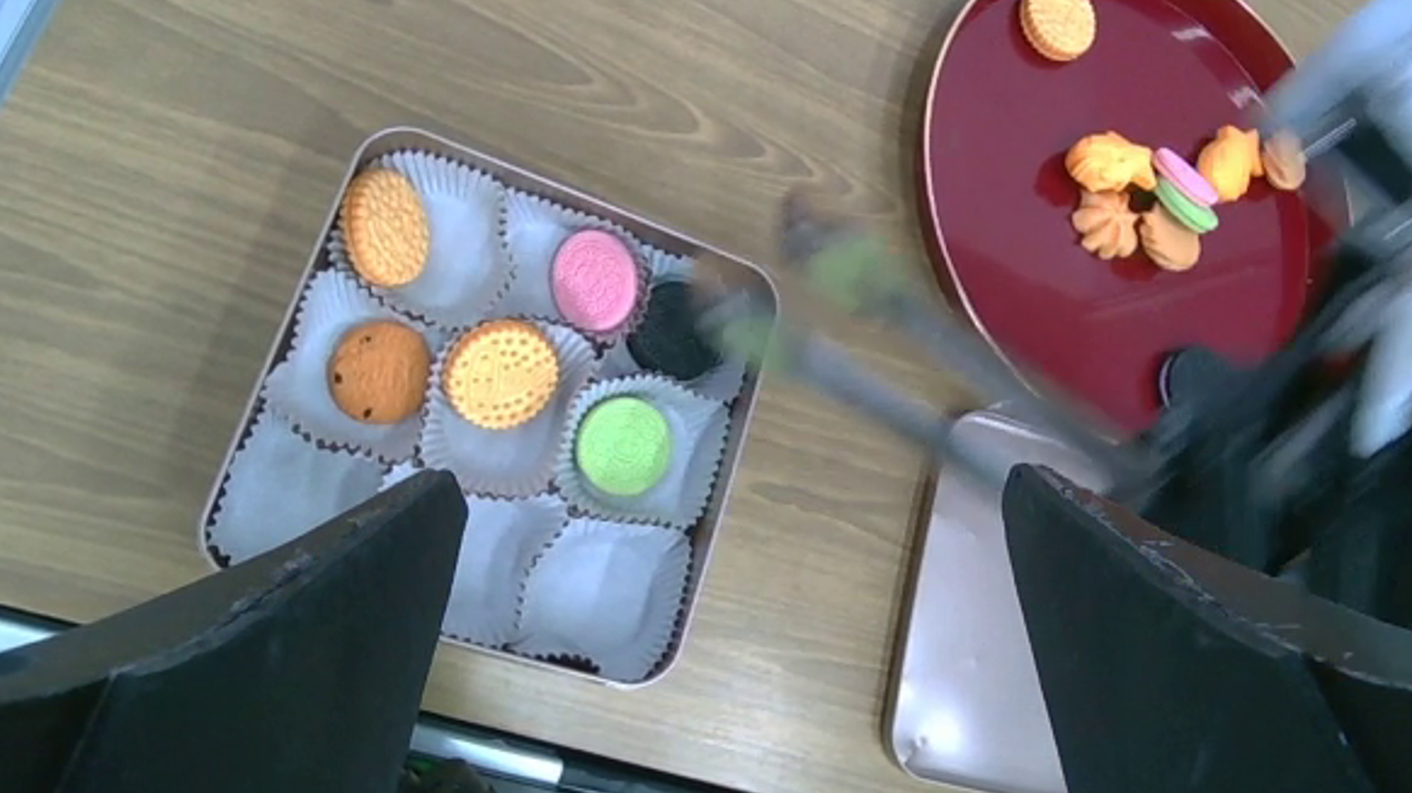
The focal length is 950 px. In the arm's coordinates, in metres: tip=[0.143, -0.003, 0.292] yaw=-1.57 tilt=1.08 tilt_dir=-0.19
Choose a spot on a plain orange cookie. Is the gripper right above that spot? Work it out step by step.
Plain orange cookie: pixel (503, 364)
Spot straight below the gripper: (541, 522)
Error right in the picture ≈ -0.017 m
Error up in the picture ≈ 0.062 m
Picture right, in the arm's axes = (cos(yaw), sin(yaw)) = (cos(-1.57), sin(-1.57)) = (0.001, -1.000)
Picture up, in the arm's axes = (-sin(yaw), cos(yaw)) = (1.000, 0.001)
Move = error right * picture right + error up * picture up = -0.017 * (0.001, -1.000) + 0.062 * (1.000, 0.001) = (0.062, 0.017) m
Target = tip + move = (0.143, -0.003) + (0.062, 0.017) = (0.205, 0.014) m
Length of the move = sqrt(0.062^2 + 0.017^2) = 0.064 m
Lined up (within 0.02 m)? 0.064 >= 0.02, so no
